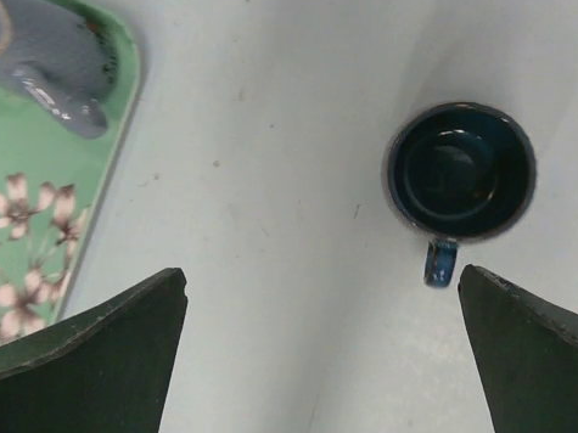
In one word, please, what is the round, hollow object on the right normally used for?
Drinking

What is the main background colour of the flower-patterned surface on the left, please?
Light green

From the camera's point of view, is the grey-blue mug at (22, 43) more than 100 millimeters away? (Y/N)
Y

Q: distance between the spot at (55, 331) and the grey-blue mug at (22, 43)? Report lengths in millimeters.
around 238 millimeters

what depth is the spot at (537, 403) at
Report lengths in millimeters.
around 93 millimeters

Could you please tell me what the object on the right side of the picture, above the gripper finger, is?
A small mug

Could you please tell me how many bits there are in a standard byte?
Eight bits

